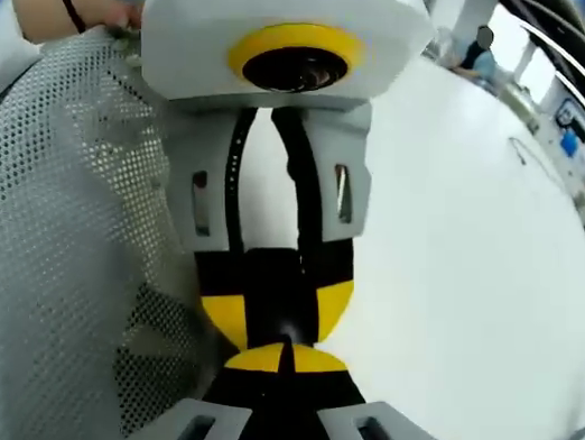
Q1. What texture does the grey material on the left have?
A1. It is a mesh covered in many small holes.

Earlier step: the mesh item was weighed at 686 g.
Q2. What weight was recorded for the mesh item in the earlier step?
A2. 686 g

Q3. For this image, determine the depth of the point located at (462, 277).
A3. 17.6 cm

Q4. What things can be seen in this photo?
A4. A grey, black and yellow gripper, a grey mesh item, a white surface, part of a hand, and a person in the background.

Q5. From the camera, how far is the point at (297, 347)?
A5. 9.6 cm

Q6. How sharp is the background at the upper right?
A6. Blurry and low in detail

